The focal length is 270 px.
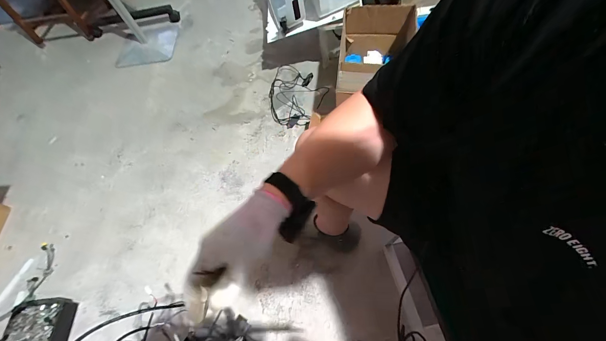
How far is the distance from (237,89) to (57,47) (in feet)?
3.55

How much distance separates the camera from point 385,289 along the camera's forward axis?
0.84 meters

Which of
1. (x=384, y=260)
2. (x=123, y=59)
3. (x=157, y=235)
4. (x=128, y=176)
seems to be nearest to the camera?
(x=384, y=260)

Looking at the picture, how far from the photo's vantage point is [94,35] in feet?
4.72

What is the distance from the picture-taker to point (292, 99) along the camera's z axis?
118.1 cm

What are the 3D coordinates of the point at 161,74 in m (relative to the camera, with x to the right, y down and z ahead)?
(-0.668, -0.451, 1.255)

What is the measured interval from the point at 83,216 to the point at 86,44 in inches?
38.68

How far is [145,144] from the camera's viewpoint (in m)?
1.17

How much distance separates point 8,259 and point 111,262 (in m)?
0.43

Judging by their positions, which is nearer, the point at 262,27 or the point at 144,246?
the point at 144,246

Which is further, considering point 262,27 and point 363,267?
point 262,27

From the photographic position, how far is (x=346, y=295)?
85.5 cm

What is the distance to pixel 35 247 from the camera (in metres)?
1.02

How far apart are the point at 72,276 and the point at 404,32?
153.5 cm

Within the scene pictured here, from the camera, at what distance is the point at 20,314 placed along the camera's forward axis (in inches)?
33.82

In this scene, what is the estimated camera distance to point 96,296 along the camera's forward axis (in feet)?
3.01

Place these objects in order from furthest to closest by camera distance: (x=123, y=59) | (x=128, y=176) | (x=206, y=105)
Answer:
(x=123, y=59)
(x=206, y=105)
(x=128, y=176)

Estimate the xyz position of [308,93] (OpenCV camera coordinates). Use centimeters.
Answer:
(2.7, -35.6, 122.4)

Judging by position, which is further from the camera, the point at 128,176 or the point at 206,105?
the point at 206,105

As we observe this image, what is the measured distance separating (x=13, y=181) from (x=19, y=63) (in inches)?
28.67

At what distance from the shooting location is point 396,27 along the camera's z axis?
1.02 metres

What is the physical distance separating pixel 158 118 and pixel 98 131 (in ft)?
0.94

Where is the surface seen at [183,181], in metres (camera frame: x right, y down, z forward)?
(-0.486, 0.043, 1.080)
